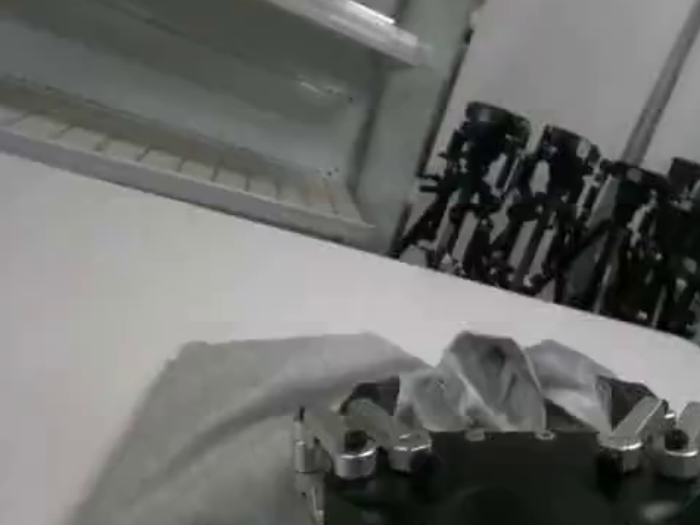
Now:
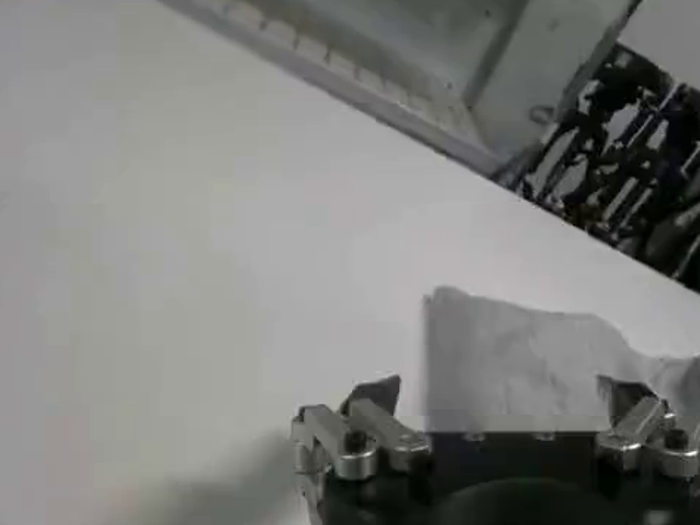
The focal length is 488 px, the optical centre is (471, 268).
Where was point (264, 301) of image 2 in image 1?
out of view
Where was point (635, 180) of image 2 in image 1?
[533, 225]
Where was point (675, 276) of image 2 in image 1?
[597, 309]
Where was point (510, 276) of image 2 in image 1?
[328, 329]
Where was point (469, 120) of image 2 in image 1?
[350, 200]
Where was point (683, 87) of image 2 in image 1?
[547, 128]
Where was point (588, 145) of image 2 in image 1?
[474, 199]
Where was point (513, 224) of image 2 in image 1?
[354, 280]
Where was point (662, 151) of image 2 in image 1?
[550, 192]
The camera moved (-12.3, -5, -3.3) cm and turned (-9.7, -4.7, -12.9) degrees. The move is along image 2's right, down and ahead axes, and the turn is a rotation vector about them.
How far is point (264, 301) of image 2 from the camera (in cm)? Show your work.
Same point in image 1: out of view, so can't triangulate
Depth by eye ≈ 25.4 cm
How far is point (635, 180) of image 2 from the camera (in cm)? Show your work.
Same point in image 1: (533, 225)
Lens distortion: small
Without the rotation = (533, 225) rotated by (9.7, 4.7, 12.9) degrees = (594, 159)
Shift in x = 594 - 635 = -41 px
Pixels from centre = 594 - 471 = 123 px
Depth = (focal length * move right - pixels from centre * move ahead) / shift = (488 * (-12.3) - 123 * (-3.3)) / (-41) = (-6002.4 - (-405.9)) / (-41) = -5596.5 / (-41) = 136.5 cm
